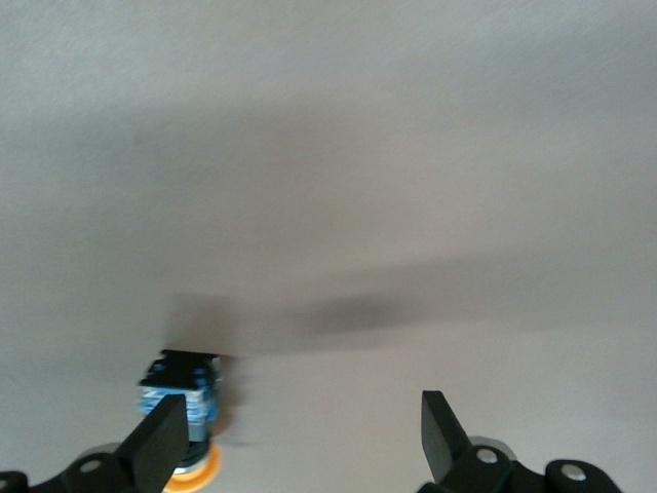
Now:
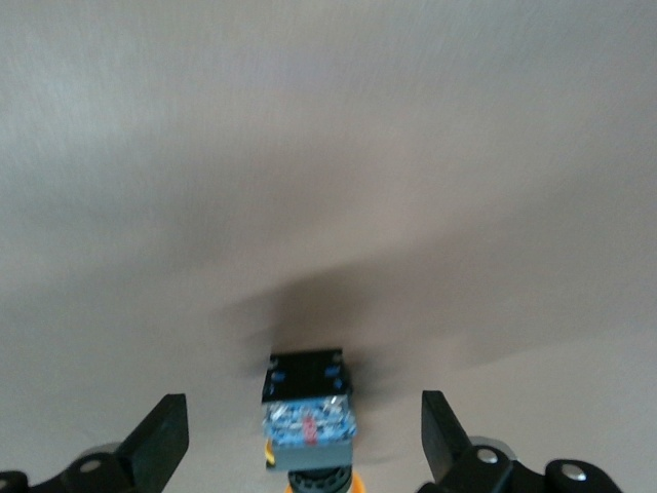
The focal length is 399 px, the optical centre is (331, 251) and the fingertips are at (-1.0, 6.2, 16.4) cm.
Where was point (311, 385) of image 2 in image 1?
[180, 379]
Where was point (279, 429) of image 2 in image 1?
[148, 406]
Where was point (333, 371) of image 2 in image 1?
[200, 371]
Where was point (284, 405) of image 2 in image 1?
[156, 389]
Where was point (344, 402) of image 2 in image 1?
[200, 396]
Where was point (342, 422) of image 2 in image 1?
[197, 409]
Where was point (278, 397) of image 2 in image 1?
[152, 384]
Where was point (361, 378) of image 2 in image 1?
[230, 379]
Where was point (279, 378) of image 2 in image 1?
[160, 369]
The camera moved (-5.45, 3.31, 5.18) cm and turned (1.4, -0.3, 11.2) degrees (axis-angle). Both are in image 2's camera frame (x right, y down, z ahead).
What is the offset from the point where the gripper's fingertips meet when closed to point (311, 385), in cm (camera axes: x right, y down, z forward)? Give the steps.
Same point in image 1: (180, 379)
Lens distortion: small
Corrected for the turn = (180, 379) rotated by (-1.4, 0.3, -11.2) degrees = (210, 417)
Disparity in x = 210 - 311 = -101 px
Pixels from centre = 210 - 331 = -121 px
Depth = (focal length · move right - pixels from centre · move ahead) / disparity = (399 · (-5.45) - (-121) · 5.18) / (-101) = (-2174.55 - (-626.78)) / (-101) = -1547.77 / (-101) = 15.3 cm
Right of the camera = (x - centre x) · depth / focal length = (311 - 331) · 15.3 / 399 = -0.8 cm
Down from the camera = (y - centre y) · depth / focal length = (385 - 251) · 15.3 / 399 = 5.1 cm
Offset = (right, down, depth) - fingertips = (-0.8, 5.1, 15.3) - (-1.0, 6.2, 16.4) = (0.2, -1.1, -1.1) cm
Between the fingers? maybe
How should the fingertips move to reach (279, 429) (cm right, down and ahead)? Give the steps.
Same point in image 1: (148, 406)
Lens distortion: small
Corrected for the turn = (148, 406) rotated by (-1.4, 0.3, -11.2) degrees = (183, 450)
Disparity in x = 183 - 279 = -96 px
Pixels from centre = 183 - 331 = -148 px
Depth = (focal length · move right - pixels from centre · move ahead) / disparity = (399 · (-5.45) - (-148) · 5.18) / (-96) = (-2174.55 - (-766.64)) / (-96) = -1407.91 / (-96) = 14.7 cm
Right of the camera = (x - centre x) · depth / focal length = (279 - 331) · 14.7 / 399 = -1.9 cm
Down from the camera = (y - centre y) · depth / focal length = (429 - 251) · 14.7 / 399 = 6.6 cm
Offset = (right, down, depth) - fingertips = (-1.9, 6.6, 14.7) - (-1.0, 6.2, 16.4) = (-0.9, 0.4, -1.7) cm
Between the fingers? yes
